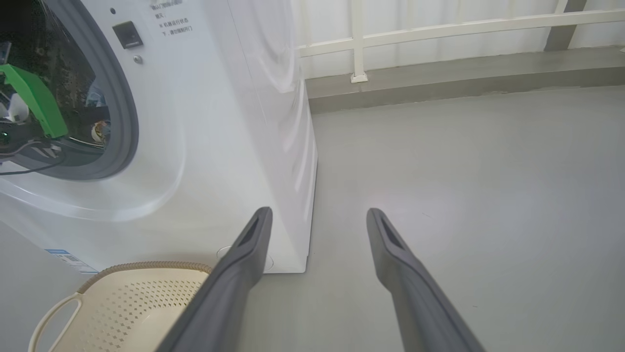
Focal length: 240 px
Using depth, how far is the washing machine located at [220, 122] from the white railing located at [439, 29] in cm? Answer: ~110 cm
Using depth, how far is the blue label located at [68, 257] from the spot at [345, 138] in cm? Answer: ~86 cm
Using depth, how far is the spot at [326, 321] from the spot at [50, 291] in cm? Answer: ~75 cm
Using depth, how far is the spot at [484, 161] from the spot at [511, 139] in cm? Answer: ~16 cm
